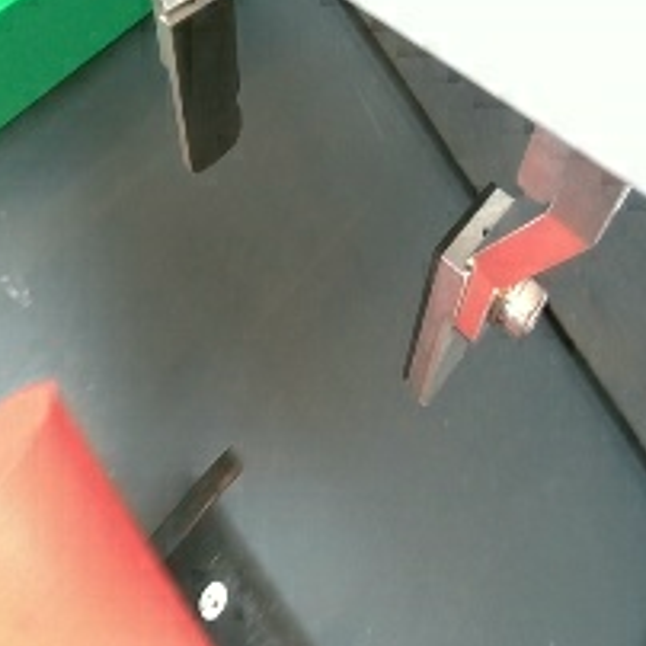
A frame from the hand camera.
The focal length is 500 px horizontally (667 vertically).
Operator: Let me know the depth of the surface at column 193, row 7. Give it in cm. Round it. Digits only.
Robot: 13
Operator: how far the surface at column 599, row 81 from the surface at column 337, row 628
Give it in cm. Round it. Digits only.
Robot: 21
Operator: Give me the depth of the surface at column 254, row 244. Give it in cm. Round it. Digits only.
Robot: 26
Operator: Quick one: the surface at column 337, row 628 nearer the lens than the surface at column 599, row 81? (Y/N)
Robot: N.
